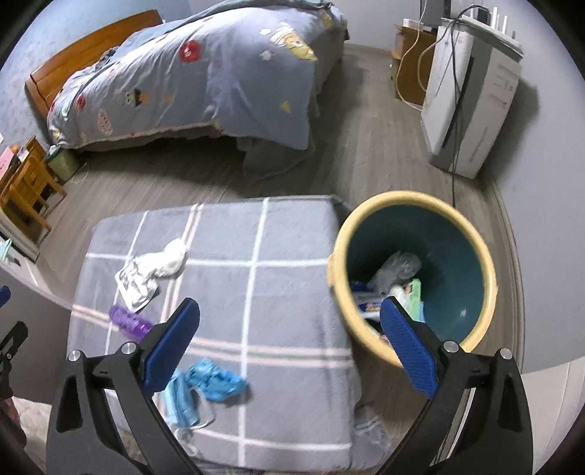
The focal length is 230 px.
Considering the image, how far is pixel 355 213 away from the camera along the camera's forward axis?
0.299m

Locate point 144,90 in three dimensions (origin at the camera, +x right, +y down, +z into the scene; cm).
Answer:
(-49.7, -50.9, 52.1)

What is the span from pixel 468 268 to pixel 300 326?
285 millimetres

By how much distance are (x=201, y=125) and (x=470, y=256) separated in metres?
0.743

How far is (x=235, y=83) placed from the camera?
438mm

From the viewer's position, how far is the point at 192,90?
489 millimetres

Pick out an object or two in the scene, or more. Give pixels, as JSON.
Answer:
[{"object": "yellow-rimmed bin", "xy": [475, 329]}]

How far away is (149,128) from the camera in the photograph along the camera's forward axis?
641 millimetres

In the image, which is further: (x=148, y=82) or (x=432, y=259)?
(x=148, y=82)

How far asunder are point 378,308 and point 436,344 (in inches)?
13.86

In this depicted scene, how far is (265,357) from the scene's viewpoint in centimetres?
24.2

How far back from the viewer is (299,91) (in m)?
0.432

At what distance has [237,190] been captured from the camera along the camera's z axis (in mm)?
705

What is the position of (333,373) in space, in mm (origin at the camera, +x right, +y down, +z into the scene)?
(50, 154, 221)

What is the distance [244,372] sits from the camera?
9.19 inches

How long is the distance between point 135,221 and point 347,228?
0.393 meters

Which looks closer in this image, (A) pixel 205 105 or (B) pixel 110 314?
(B) pixel 110 314

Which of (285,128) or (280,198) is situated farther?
(285,128)
